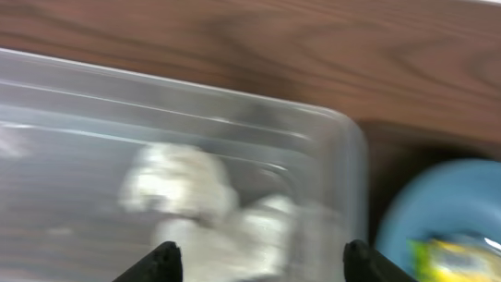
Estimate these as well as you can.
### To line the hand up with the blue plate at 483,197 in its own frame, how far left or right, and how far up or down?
Right 19.9 cm, then down 8.2 cm

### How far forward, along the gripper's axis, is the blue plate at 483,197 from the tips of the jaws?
About 15.0 cm

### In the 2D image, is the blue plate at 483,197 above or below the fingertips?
Above

